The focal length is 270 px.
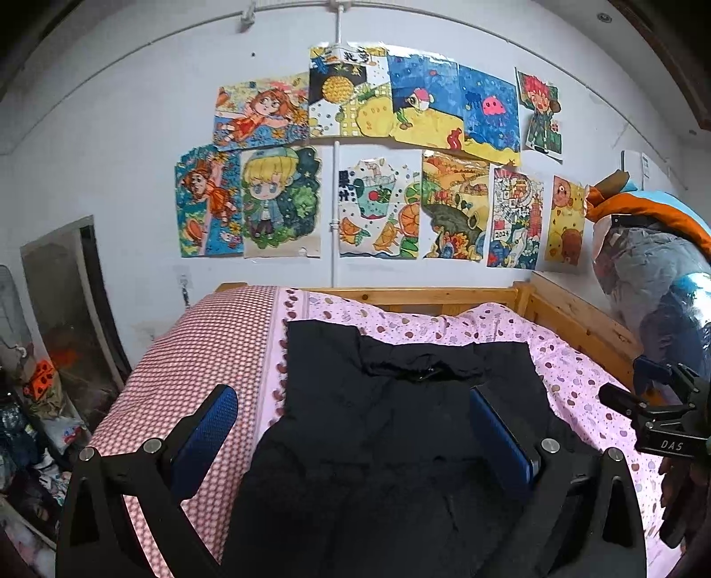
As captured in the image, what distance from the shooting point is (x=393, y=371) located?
459 millimetres

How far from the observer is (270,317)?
1.656ft

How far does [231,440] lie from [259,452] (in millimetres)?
40

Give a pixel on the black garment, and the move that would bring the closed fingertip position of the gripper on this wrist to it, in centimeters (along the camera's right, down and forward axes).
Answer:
(399, 423), offset (6.6, 12.0, 21.3)

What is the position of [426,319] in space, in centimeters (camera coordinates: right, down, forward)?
(19.4, 2.9, 68.4)

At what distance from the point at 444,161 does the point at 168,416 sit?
0.965m

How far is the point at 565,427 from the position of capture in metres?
0.335

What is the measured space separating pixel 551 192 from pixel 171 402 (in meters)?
1.327

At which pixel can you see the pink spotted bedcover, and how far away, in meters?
[574,369], 0.465 meters

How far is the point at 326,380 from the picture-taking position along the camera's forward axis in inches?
16.03

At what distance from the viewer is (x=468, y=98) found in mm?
674

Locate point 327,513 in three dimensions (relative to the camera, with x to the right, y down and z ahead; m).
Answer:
(-0.026, 0.223, 0.237)

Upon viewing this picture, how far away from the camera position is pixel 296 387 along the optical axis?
384 mm

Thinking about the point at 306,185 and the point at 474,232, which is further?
the point at 474,232

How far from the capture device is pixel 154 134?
634 millimetres

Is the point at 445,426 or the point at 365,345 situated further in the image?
the point at 365,345

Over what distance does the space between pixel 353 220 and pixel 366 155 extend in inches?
8.50

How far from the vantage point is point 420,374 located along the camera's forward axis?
0.454m

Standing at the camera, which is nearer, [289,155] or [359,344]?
[359,344]
